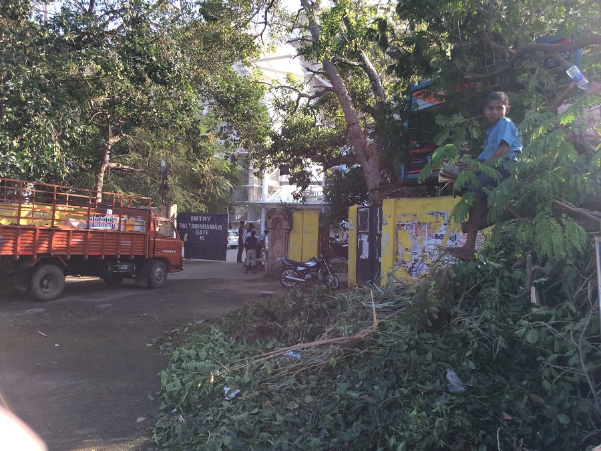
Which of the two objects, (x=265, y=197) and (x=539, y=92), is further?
(x=265, y=197)

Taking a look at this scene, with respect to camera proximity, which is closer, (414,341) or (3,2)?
(414,341)

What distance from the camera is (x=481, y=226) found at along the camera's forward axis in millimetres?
3887

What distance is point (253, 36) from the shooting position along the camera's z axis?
12.4 metres

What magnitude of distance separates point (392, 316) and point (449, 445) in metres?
1.56

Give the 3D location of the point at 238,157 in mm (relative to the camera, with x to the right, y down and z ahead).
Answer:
(-1993, -2174, 14453)

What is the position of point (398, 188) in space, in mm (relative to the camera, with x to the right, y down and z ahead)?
(2344, -896, 10852)

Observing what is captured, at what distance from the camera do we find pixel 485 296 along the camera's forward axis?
3.60 metres

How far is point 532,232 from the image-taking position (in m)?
2.75

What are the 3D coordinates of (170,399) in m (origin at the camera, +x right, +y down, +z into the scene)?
(-1.23, 1.65, 4.29)

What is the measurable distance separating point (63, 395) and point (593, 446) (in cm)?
459

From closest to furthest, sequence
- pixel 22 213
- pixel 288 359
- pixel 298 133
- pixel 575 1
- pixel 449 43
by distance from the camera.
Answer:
pixel 288 359 → pixel 575 1 → pixel 449 43 → pixel 22 213 → pixel 298 133

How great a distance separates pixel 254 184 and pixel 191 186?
39472 millimetres

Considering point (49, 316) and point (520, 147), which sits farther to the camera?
point (49, 316)

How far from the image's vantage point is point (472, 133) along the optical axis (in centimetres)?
541

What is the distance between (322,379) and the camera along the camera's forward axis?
394 centimetres

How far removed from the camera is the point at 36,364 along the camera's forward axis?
18.5ft

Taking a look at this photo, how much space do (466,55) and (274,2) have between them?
22.8ft

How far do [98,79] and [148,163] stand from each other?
8044 millimetres

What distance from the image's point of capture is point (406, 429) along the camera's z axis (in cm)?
290

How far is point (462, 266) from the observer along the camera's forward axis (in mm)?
3881

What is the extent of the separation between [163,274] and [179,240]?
1196 mm

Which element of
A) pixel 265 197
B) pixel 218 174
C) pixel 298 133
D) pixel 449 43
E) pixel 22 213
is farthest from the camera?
pixel 265 197
